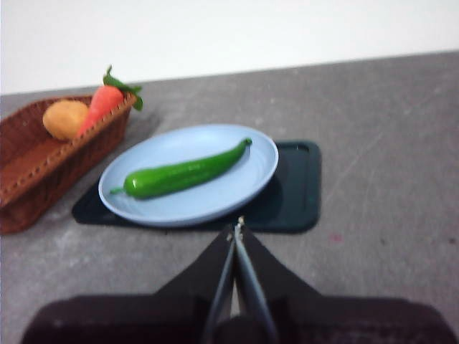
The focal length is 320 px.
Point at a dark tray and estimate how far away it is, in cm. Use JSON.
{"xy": [285, 207], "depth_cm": 32.2}
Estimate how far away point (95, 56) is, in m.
0.759
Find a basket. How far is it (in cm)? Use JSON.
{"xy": [40, 165], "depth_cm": 33.9}
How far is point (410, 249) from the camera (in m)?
0.262
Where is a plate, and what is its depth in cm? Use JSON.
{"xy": [204, 202], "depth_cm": 34.0}
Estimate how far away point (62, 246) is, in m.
0.325
